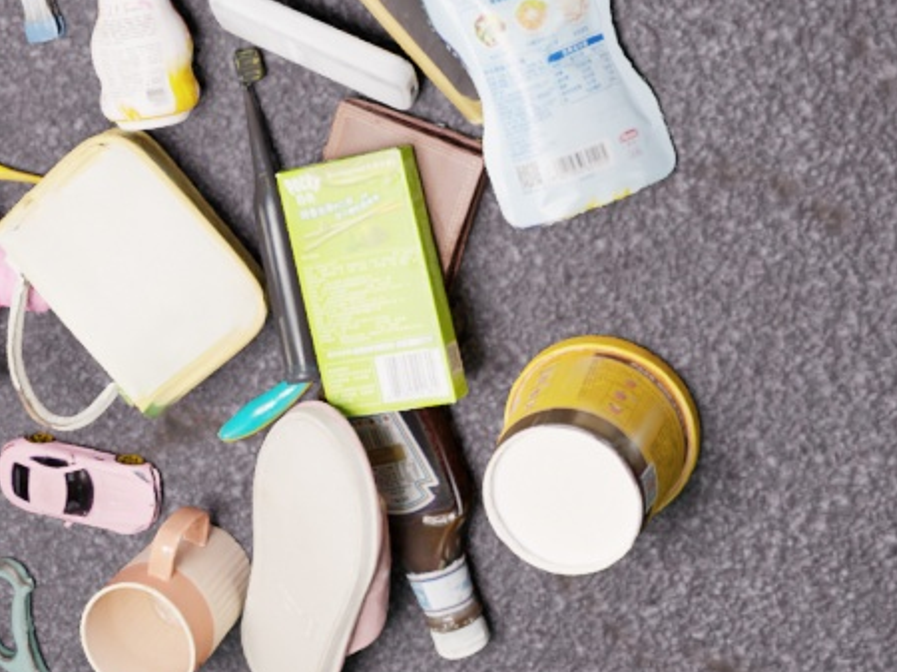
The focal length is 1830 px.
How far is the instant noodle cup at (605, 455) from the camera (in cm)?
107.9
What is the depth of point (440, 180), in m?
1.114
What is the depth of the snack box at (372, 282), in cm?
110.8
